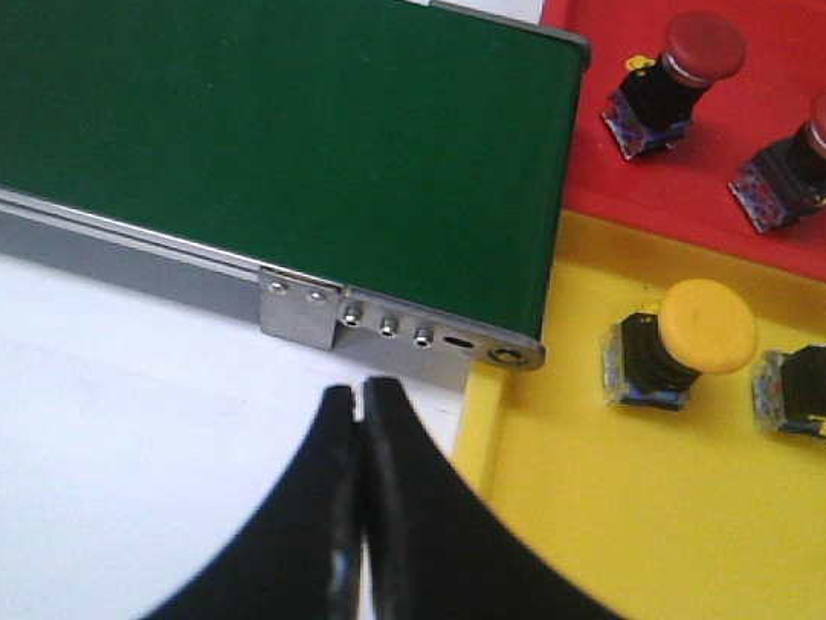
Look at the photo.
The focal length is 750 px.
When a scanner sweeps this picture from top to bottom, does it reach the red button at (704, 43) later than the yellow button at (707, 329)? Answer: No
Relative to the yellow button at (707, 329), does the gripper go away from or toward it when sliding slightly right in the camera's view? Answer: Toward
